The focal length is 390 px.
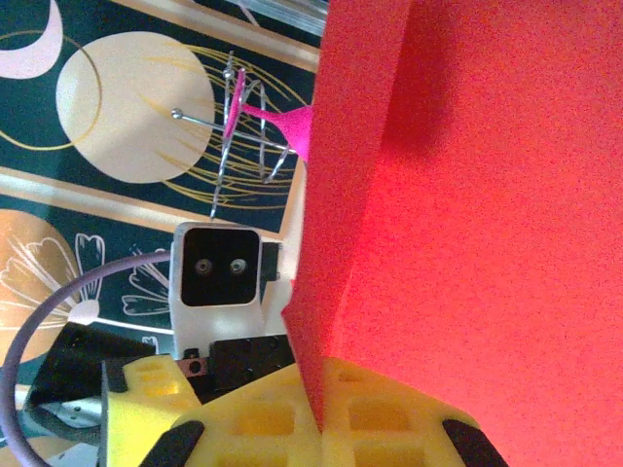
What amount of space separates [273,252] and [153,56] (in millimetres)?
586

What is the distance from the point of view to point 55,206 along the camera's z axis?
2.062 feet

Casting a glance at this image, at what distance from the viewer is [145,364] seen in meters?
0.153

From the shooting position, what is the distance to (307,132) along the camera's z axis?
0.418 metres

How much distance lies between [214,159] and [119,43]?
0.240 metres

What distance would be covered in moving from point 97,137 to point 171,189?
0.143 metres

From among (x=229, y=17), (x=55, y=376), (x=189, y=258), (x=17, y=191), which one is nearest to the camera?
(x=189, y=258)

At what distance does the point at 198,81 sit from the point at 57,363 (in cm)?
56.9

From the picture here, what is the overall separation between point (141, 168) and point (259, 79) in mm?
262

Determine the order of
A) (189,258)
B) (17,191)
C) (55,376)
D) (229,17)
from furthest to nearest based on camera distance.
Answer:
(229,17)
(17,191)
(55,376)
(189,258)

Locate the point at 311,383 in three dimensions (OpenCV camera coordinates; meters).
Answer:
(0.000, 0.029, 0.075)

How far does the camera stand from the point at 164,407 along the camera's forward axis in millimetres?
120

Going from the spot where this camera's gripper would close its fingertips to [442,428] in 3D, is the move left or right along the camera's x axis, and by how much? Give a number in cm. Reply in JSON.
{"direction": "right", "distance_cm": 1.8}

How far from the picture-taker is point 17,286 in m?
0.621

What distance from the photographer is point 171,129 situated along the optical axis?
66.5cm

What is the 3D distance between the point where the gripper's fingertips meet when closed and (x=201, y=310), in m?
0.123

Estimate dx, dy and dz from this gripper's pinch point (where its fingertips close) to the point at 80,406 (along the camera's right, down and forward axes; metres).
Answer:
(-0.137, 0.064, 0.130)

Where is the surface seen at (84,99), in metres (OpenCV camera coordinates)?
(-0.373, -0.227, 0.626)

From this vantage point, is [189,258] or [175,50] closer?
[189,258]

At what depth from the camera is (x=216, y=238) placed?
0.200 meters

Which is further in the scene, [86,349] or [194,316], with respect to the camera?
[86,349]

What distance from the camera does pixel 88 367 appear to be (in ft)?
0.745

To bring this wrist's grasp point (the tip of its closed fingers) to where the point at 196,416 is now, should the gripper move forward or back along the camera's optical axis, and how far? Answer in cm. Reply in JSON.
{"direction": "back", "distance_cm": 2.8}

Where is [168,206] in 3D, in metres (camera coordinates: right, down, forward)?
(-0.250, -0.054, 0.675)

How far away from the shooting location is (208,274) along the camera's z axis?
200 mm

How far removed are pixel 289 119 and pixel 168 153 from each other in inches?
12.93
